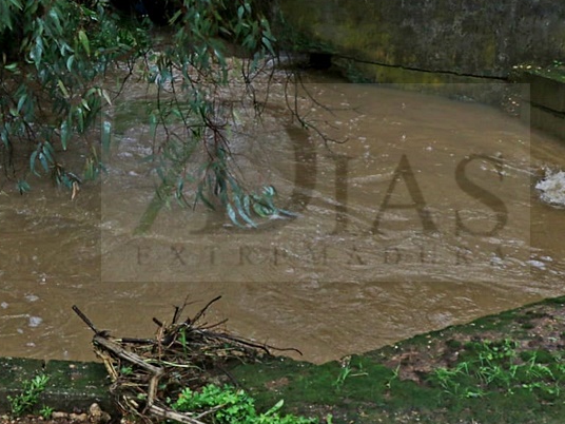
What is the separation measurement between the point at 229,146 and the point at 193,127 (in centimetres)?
203

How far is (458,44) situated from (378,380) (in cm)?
614

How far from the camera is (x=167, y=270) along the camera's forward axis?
505 cm

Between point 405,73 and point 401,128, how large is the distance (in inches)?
52.2

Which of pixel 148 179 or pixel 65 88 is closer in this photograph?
pixel 65 88

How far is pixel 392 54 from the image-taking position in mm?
8851

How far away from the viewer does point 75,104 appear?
455 cm

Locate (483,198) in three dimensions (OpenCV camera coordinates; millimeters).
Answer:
(1354, -89, 6134)

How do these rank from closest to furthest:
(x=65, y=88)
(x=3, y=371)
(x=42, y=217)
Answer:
(x=3, y=371), (x=65, y=88), (x=42, y=217)

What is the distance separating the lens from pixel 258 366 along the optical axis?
303 cm

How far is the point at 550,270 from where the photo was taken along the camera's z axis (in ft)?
16.4

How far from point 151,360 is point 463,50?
6.30 metres

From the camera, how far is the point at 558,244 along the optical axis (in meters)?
5.37

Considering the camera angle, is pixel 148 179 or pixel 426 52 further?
pixel 426 52

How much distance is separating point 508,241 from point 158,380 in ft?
10.3

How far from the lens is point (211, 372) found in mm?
2970

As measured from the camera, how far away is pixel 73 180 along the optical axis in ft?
18.1

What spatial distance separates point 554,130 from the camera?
7.48 metres

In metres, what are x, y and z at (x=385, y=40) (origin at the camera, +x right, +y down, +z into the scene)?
(1.00, -1.67, 8.84)

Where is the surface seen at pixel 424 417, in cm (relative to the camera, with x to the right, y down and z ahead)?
(42, 60, 270)

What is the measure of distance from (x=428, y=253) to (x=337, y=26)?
4367 millimetres

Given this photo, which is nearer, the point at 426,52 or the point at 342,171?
the point at 342,171

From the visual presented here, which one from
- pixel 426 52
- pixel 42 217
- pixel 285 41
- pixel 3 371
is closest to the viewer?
pixel 3 371
